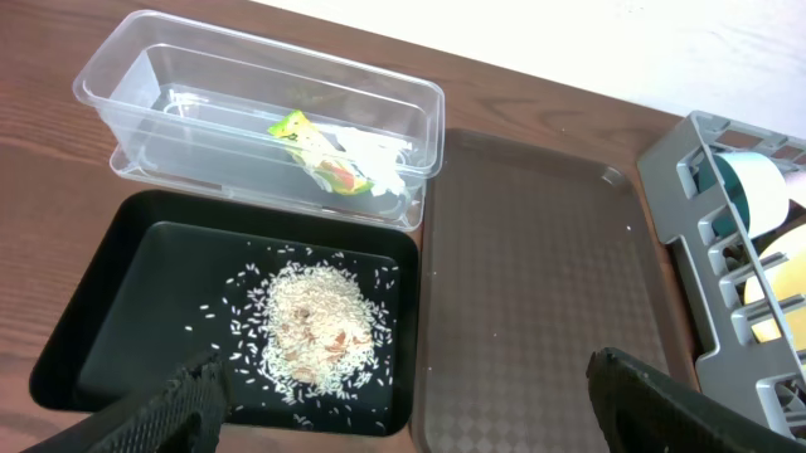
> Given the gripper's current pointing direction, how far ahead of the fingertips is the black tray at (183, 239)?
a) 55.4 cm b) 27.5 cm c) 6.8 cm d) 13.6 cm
b
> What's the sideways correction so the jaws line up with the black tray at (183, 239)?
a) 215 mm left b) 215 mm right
a
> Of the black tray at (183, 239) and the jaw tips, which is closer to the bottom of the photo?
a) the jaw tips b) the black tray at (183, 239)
a
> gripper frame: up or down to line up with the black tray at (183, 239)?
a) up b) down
b
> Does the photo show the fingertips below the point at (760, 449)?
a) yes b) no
b
